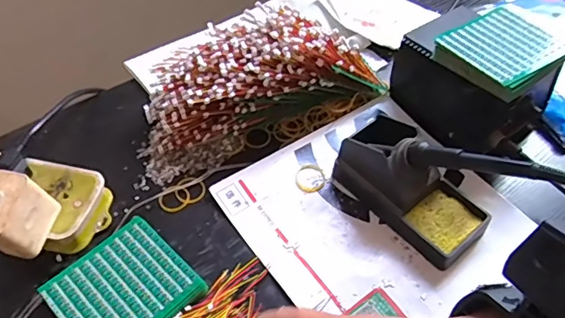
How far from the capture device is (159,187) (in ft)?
1.654

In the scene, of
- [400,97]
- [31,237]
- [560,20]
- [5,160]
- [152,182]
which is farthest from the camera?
[560,20]

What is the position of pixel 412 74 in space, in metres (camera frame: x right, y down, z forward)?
(0.147, -0.095, 0.540)

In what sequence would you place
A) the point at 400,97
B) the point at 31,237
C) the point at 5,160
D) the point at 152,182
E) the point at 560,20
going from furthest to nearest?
1. the point at 560,20
2. the point at 400,97
3. the point at 152,182
4. the point at 5,160
5. the point at 31,237

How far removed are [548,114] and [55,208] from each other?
523 mm

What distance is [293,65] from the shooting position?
50.1 centimetres

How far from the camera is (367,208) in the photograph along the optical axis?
48.2 cm

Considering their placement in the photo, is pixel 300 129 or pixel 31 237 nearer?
pixel 31 237

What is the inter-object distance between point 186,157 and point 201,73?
0.296 feet

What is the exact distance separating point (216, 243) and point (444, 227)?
21.7 cm

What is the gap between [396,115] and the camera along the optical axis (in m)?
0.565

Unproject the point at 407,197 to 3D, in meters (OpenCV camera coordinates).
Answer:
(0.118, 0.036, 0.446)

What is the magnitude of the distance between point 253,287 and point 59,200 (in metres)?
0.195

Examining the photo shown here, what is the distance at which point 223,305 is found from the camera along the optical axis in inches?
16.46

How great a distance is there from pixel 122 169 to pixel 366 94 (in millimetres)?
284

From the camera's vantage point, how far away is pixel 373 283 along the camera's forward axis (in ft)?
1.398

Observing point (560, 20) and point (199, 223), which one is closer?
point (199, 223)

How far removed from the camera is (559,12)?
0.636 meters

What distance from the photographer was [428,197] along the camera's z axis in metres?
0.473

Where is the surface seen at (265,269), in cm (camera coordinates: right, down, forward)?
(-1.5, 10.1, 44.1)

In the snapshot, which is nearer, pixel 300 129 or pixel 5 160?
pixel 5 160

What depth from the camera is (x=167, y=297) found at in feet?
1.334

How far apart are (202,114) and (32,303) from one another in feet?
0.762
